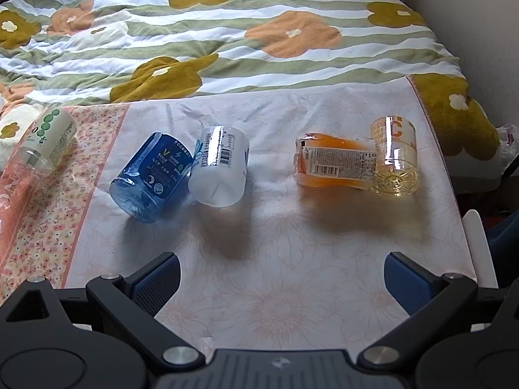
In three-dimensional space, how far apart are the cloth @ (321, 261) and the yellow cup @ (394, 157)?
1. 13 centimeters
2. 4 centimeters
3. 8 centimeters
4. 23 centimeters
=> 1
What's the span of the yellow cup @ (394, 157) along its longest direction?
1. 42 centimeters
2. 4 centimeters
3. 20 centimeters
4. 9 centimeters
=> 4
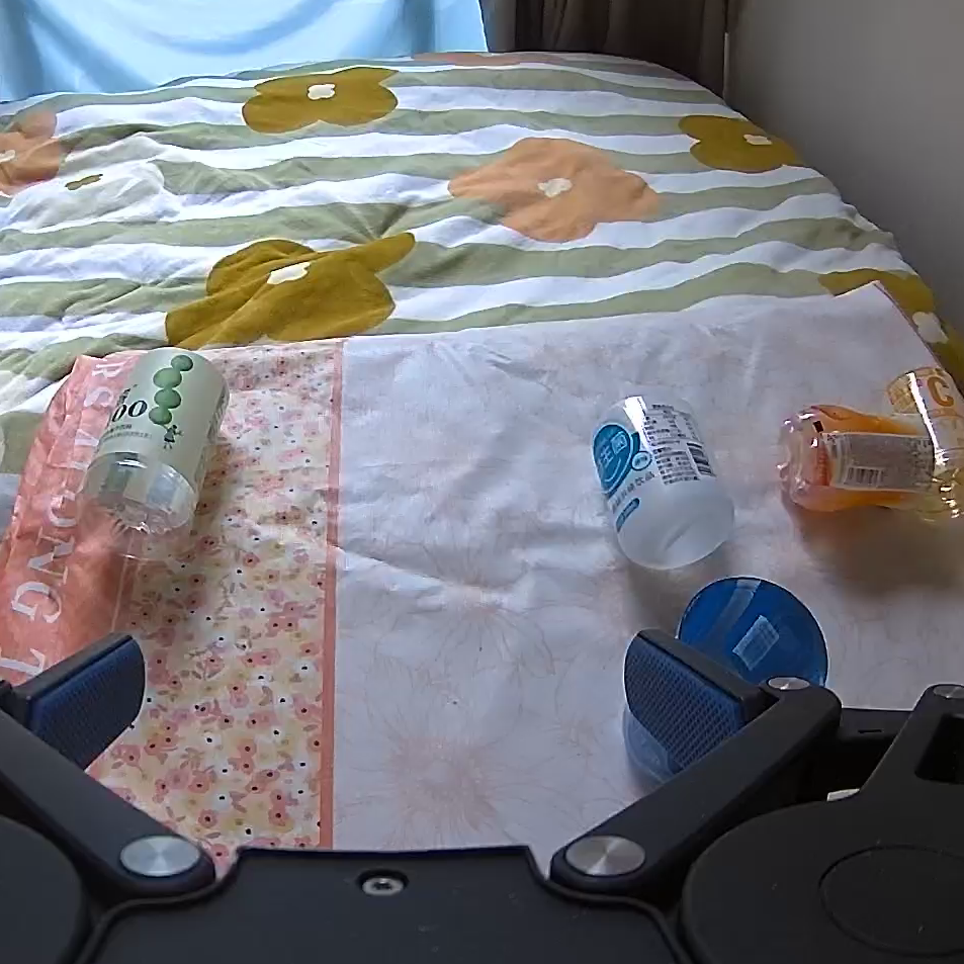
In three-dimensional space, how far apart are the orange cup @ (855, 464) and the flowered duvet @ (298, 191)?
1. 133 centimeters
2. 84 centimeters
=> 2
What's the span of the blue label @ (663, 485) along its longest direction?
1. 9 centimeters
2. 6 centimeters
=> 1
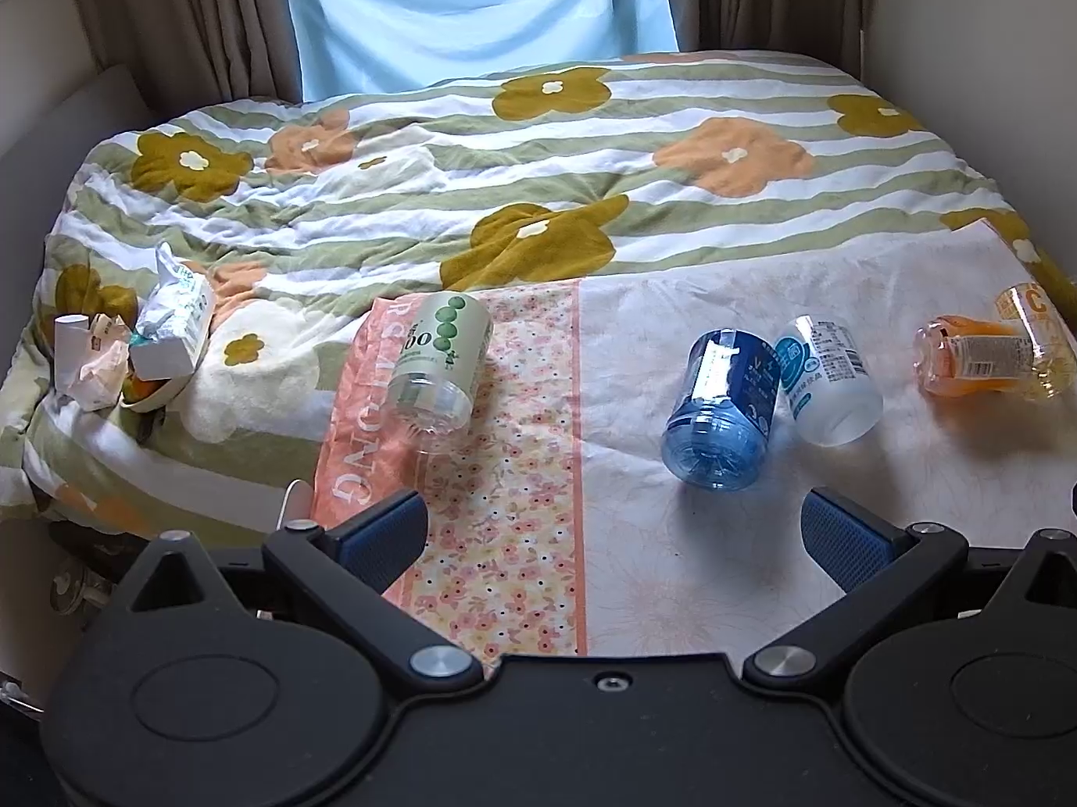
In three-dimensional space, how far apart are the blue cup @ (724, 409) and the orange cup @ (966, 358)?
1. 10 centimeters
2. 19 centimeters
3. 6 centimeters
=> 2
